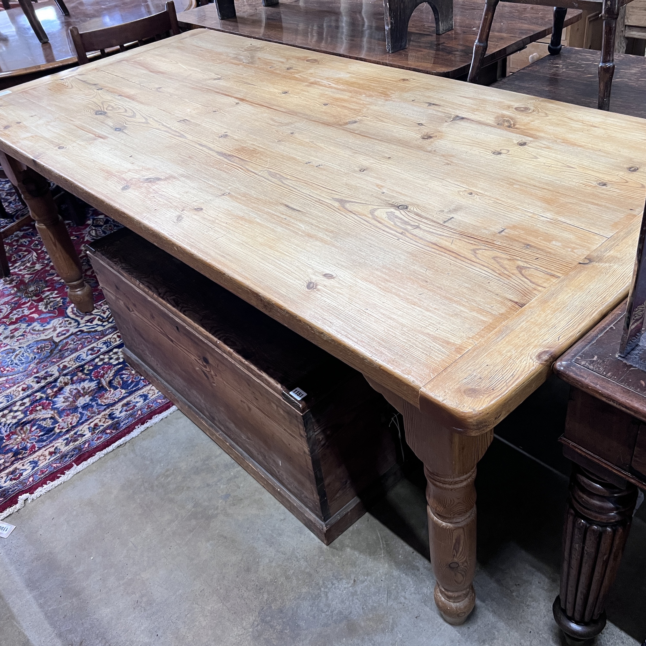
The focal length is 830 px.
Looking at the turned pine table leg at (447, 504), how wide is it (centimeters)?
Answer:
11.1 centimeters.
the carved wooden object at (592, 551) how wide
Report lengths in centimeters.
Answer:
13.9 centimeters.
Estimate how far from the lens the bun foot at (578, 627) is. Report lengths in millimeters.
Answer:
2170 millimeters.
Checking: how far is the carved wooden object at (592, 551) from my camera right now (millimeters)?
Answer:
1966 millimeters.
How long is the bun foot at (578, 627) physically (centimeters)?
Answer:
12.4 centimeters.
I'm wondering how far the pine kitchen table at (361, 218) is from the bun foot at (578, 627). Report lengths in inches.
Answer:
47.4 inches.
